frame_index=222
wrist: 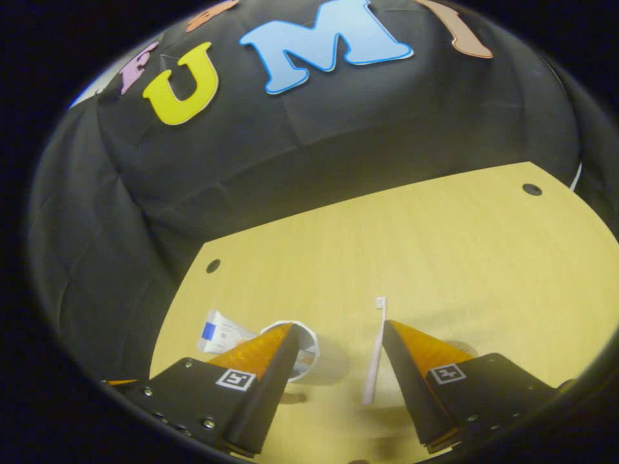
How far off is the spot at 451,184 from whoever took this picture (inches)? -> 16.3 inches
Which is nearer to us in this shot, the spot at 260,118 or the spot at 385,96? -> the spot at 385,96
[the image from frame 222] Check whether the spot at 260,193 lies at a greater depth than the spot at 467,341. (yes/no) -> yes
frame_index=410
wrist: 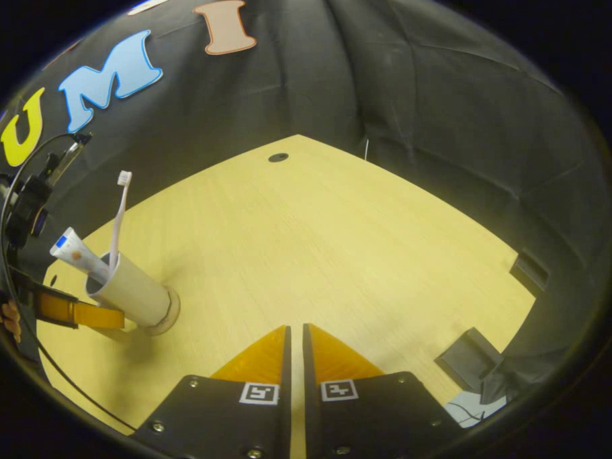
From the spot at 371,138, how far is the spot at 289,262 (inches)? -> 21.5 inches
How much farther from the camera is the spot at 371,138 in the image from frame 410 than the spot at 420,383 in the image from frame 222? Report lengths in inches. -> 21.8 inches
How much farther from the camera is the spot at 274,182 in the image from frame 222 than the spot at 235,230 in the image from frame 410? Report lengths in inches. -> 7.8 inches
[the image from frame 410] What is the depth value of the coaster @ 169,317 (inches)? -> 9.2 inches
